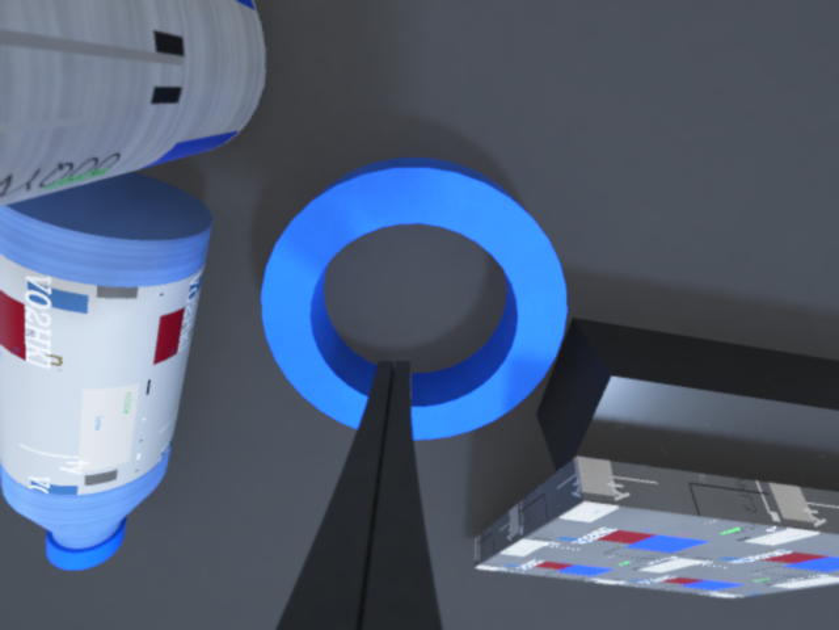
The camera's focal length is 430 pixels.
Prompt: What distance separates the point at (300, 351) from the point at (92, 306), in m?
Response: approximately 0.07m

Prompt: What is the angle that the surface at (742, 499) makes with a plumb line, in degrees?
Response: approximately 24°

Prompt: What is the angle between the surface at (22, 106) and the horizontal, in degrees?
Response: approximately 90°

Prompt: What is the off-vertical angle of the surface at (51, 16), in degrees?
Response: approximately 0°

